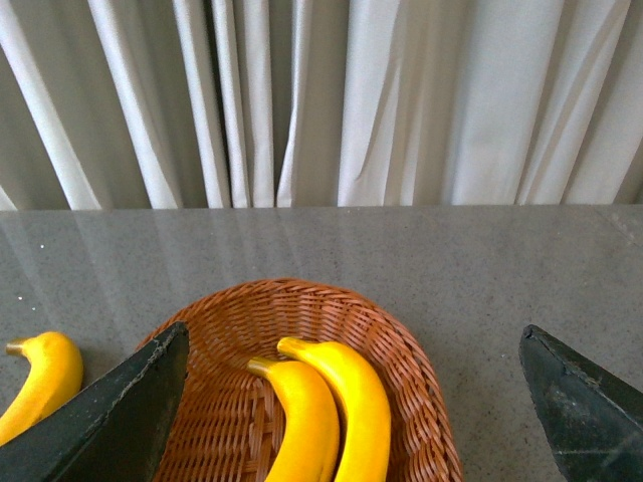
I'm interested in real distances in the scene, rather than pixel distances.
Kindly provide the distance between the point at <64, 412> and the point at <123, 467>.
Straight-line distance, the point at <64, 412> to the point at <123, 467>: 0.015 m.
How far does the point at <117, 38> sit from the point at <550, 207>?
The 3D distance between the point at <550, 207> and the point at <117, 38> comes to 0.685 m.
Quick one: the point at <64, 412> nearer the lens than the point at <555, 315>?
yep
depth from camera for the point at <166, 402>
From the viewpoint of this photo, the point at <166, 402> is 0.086 m away.
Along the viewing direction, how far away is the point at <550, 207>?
From the lens, the point at <550, 207> is about 0.651 m away.
